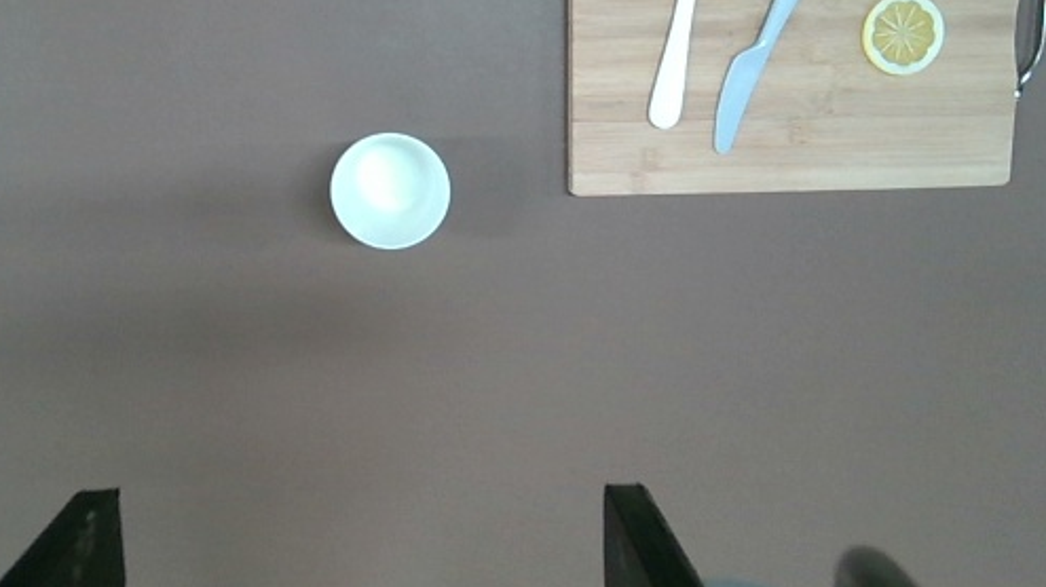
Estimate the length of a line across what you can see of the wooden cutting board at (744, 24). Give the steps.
Physical size: about 32.5 cm
Endpoints: (569, 26), (1013, 21)
Size in pixels = sqrt((1013 - 569)^2 + (26 - 21)^2) = 444 px
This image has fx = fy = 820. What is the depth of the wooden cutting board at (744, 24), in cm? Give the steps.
Distance from the camera = focal length * physical size / size in pixels = 820 * 32.5 / 444 = 60.0 cm
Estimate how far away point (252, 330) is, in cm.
62.7
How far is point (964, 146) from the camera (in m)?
0.603
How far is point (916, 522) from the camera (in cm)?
65.9
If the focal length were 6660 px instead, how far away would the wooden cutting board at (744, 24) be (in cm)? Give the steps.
Distance from the camera = focal length * physical size / size in pixels = 6660 * 32.5 / 444 = 487.5 cm
